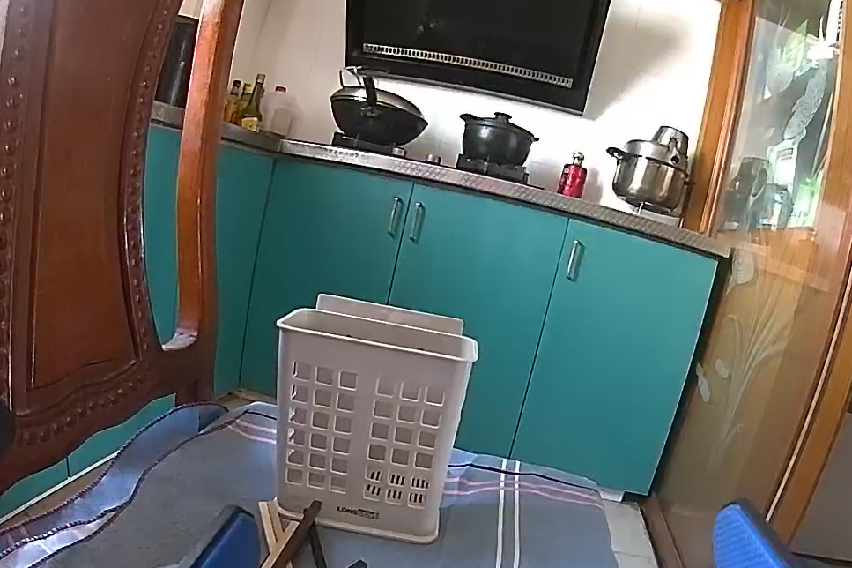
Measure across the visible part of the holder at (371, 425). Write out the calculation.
Real size ≈ 13.2 cm
Edges: (276, 400), (455, 436)
Size in pixels = √((455 − 276)² + (436 − 400)²) = 183 px
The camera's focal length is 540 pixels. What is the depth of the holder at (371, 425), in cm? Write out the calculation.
Depth = focal length × real size ÷ size in pixels = 540 × 13.2 ÷ 183 = 39.0 cm
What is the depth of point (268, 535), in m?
0.346
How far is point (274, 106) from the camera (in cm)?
176.0
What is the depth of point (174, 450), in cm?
40.7
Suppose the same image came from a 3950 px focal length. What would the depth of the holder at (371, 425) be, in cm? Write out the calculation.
Depth = focal length × real size ÷ size in pixels = 3950 × 13.2 ÷ 183 = 284.9 cm
